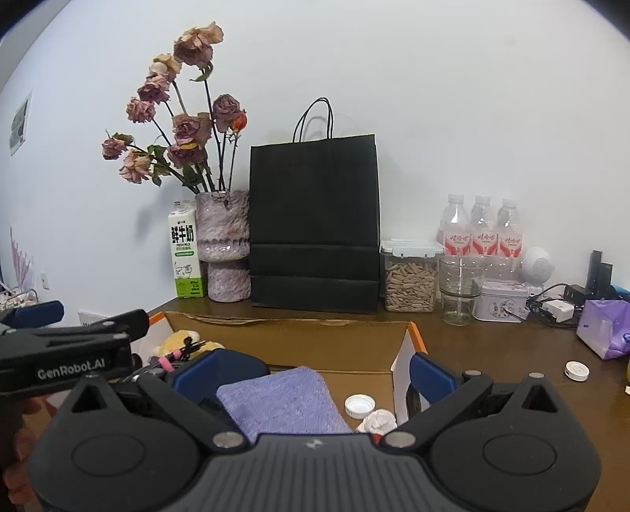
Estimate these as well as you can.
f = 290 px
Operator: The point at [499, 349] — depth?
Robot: Approximately 37.4 centimetres.
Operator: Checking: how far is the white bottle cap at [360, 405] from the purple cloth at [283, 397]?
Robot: Best guess: 9.0 centimetres.
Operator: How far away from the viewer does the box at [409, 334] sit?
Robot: Around 31.0 centimetres.
